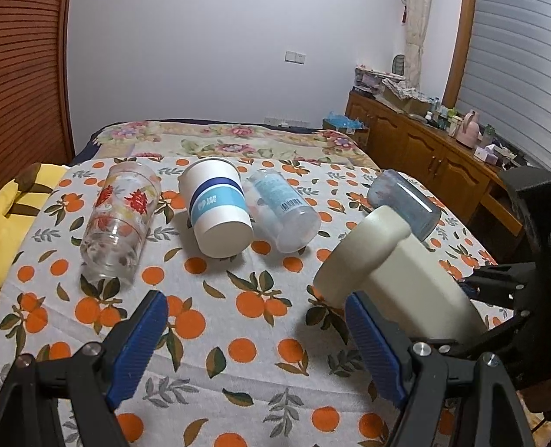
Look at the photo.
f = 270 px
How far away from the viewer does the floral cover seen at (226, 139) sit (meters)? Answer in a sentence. The camera is separated from the floral cover seen at (226, 139) by 1.22 m.
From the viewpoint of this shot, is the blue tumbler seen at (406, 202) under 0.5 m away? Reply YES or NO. YES
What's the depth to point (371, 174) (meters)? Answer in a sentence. The distance from the camera to point (371, 174) is 0.51 m.
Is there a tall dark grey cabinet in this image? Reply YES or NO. NO
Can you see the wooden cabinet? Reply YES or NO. YES
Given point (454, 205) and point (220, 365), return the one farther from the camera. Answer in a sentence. Of point (454, 205) and point (220, 365), the one farther from the camera is point (454, 205).
